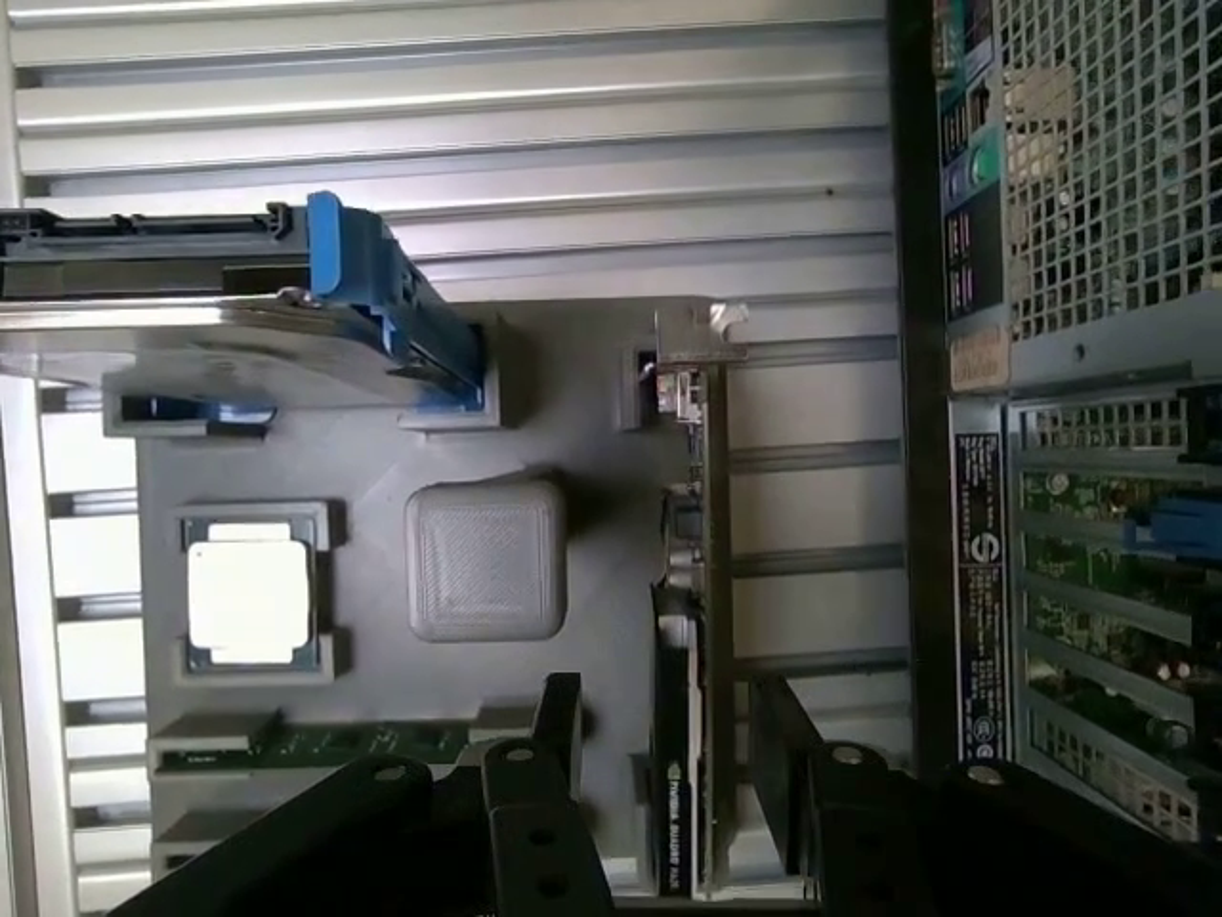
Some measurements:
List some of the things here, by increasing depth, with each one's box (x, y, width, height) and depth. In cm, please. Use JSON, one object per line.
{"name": "green RAM stick", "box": [158, 722, 310, 52], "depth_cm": 26.3}
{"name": "gray plastic tray", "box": [137, 300, 550, 556], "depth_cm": 27.7}

